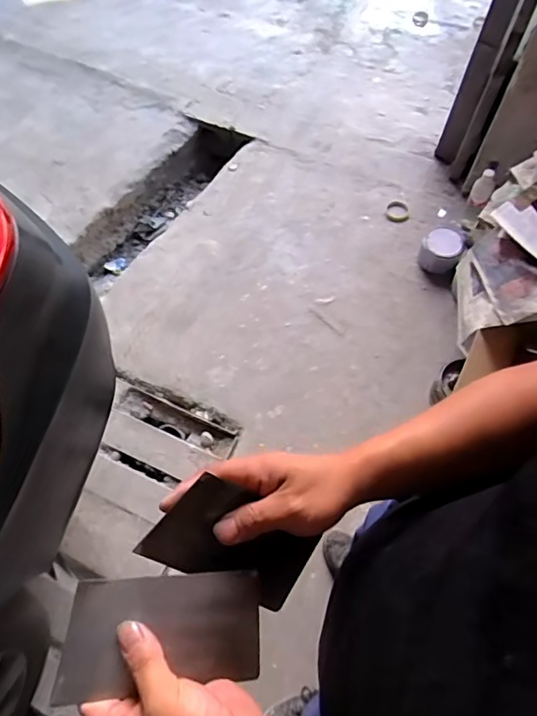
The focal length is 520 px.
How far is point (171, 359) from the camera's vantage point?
1.574m

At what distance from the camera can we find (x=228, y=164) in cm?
192.9

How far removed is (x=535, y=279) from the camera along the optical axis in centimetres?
126.5

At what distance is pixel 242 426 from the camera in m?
1.464

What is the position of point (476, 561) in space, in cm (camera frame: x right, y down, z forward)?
(12.3, 12.0, 30.5)

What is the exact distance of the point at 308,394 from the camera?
151.2 centimetres

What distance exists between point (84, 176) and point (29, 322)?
4.182ft

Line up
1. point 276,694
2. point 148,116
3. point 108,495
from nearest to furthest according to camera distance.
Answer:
point 276,694, point 108,495, point 148,116

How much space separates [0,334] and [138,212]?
4.483 feet

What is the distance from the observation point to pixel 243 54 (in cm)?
237.7

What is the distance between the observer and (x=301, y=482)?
37.5 cm

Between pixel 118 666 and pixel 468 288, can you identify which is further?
pixel 468 288

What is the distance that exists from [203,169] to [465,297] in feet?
4.056

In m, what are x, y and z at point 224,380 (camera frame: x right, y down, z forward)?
(-0.130, 0.067, 1.539)

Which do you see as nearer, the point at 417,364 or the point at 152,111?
the point at 417,364

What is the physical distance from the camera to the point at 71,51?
2.248 metres

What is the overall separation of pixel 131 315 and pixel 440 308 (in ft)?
3.279

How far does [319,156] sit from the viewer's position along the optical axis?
2006 millimetres

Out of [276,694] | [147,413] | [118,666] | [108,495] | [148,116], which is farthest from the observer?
[148,116]

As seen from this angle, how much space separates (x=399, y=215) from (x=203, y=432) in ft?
3.409

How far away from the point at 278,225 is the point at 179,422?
0.789m

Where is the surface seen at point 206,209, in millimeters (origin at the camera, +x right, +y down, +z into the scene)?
(-222, -531, 1853)

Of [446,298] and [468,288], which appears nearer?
[468,288]
